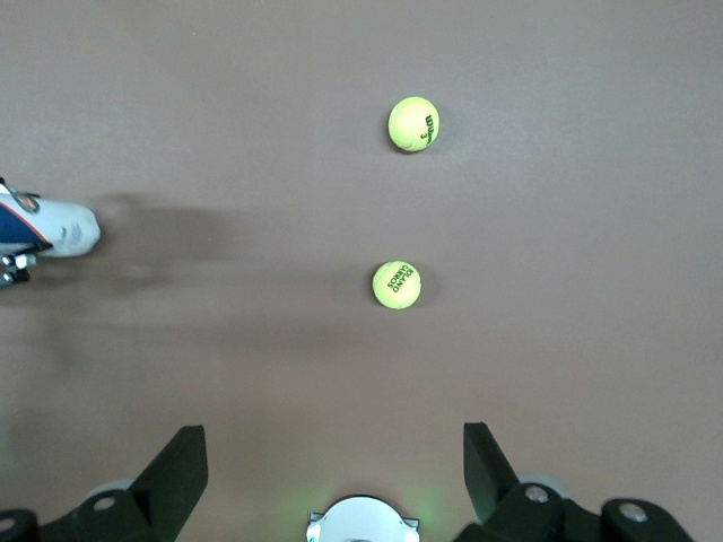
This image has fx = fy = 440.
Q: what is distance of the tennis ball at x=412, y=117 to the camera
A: Around 55.8 centimetres.
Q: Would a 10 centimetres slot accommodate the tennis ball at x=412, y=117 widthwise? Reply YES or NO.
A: YES
